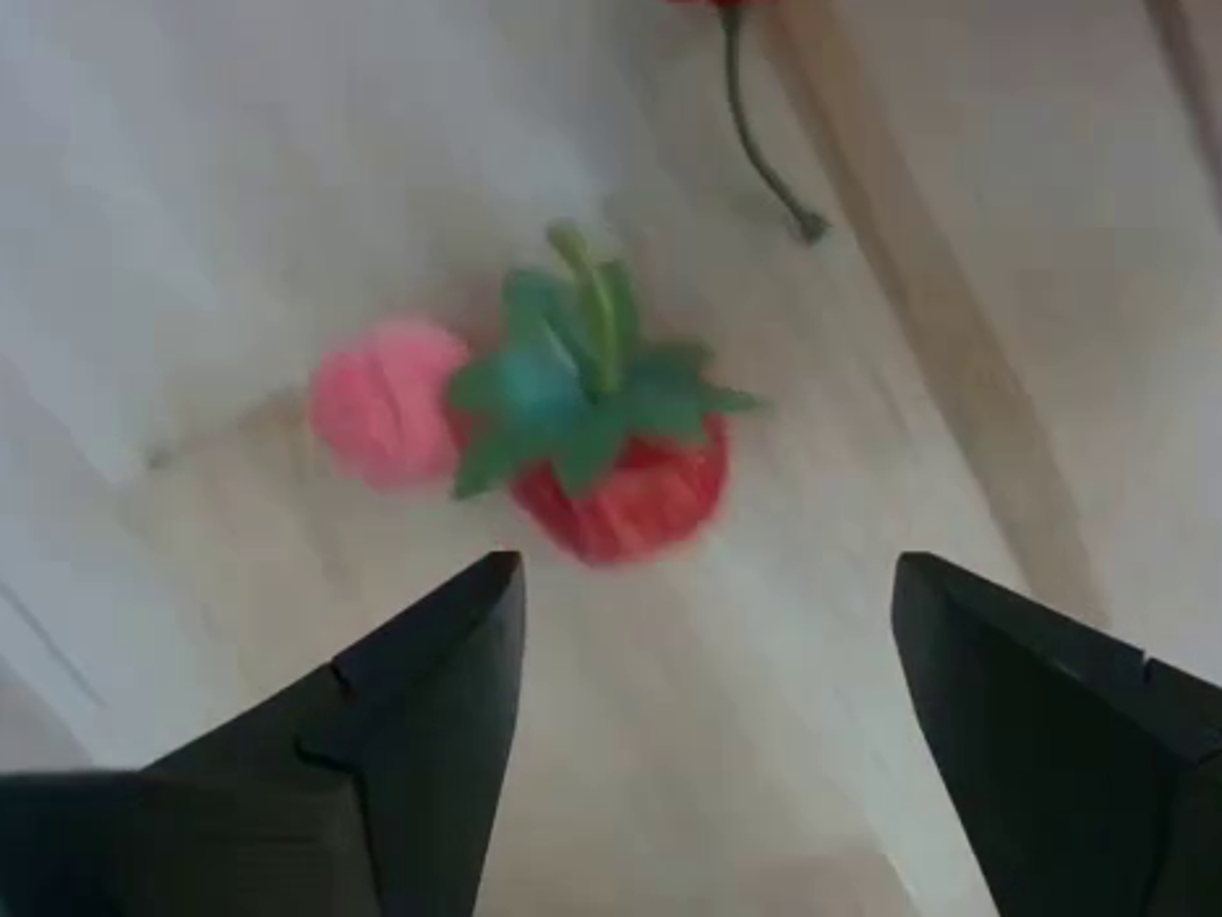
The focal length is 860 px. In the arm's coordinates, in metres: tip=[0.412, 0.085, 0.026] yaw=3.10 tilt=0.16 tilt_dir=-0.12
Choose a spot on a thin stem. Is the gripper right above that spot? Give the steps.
Thin stem: at (732, 77)
Where the gripper would land: (751, 491)
Error right in the image ≈ -0.005 m
Error up in the image ≈ 0.063 m
Image right, in the arm's axes = (cos(yaw), sin(yaw)) = (cos(3.10), sin(3.10)) = (-0.999, 0.042)
Image up, in the arm's axes = (-sin(yaw), cos(yaw)) = (-0.042, -0.999)
Move = error right * image right + error up * image up = -0.005 * (-0.999, 0.042) + 0.063 * (-0.042, -0.999) = (0.002, -0.063) m
Target = tip + move = (0.412, 0.085) + (0.002, -0.063) = (0.414, 0.022) m
Distance to move = sqrt(0.002^2 + (-0.063)^2) = 0.063 m
Lined up (within 0.02 m)? 0.063 >= 0.02, so no
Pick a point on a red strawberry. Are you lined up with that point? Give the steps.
Red strawberry: at (617, 474)
Where the gripper would land: (751, 491)
Error right in the image ≈ -0.016 m
Error up in the image ≈ 0.014 m
Image right, in the arm's axes = (cos(yaw), sin(yaw)) = (cos(3.10), sin(3.10)) = (-0.999, 0.042)
Image up, in the arm's axes = (-sin(yaw), cos(yaw)) = (-0.042, -0.999)
Move = error right * image right + error up * image up = -0.016 * (-0.999, 0.042) + 0.014 * (-0.042, -0.999) = (0.015, -0.015) m
Target = tip + move = (0.412, 0.085) + (0.015, -0.015) = (0.427, 0.070) m
Distance to move = sqrt(0.015^2 + (-0.015)^2) = 0.021 m
Lined up (within 0.02 m)? 0.021 >= 0.02, so no
